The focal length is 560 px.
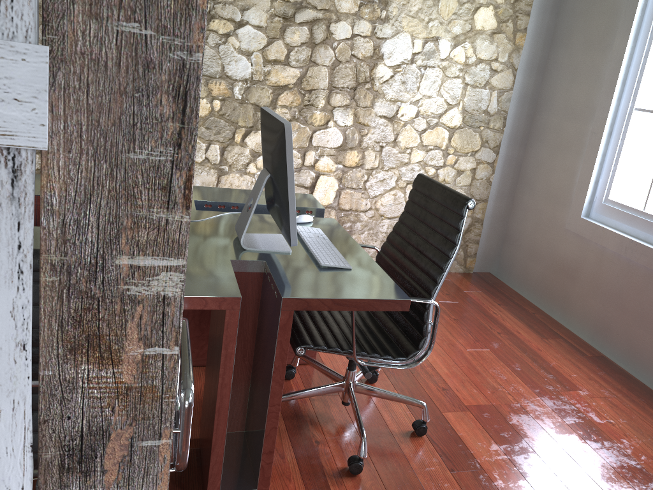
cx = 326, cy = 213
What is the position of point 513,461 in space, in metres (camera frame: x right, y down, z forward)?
(0.74, 0.99, 2.25)

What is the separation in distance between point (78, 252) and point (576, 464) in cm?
228

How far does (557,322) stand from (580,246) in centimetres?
52

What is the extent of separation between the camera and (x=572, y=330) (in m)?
3.64

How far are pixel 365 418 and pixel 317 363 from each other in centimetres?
31

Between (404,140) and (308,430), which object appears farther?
(404,140)

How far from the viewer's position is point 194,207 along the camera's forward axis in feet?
8.02

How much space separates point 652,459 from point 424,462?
1.03 meters

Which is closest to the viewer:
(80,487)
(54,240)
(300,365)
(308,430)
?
(54,240)

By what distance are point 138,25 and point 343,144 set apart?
10.4ft

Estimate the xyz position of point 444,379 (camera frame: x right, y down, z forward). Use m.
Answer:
(0.58, 0.82, 2.79)

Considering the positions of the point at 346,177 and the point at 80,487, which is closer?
the point at 80,487

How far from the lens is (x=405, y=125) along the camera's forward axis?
3.89 m

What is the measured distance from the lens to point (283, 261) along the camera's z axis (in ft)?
6.45

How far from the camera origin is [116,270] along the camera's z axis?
2.40ft

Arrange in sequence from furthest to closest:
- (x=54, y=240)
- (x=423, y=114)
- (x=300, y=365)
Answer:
1. (x=423, y=114)
2. (x=300, y=365)
3. (x=54, y=240)

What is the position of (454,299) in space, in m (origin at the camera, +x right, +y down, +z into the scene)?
(0.87, 0.58, 3.82)

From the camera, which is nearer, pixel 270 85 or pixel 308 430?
pixel 308 430

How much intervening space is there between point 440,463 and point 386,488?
286 millimetres

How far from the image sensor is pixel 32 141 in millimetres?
659

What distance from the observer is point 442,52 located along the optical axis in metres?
3.81

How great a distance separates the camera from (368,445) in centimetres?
222

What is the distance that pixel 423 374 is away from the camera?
2802mm
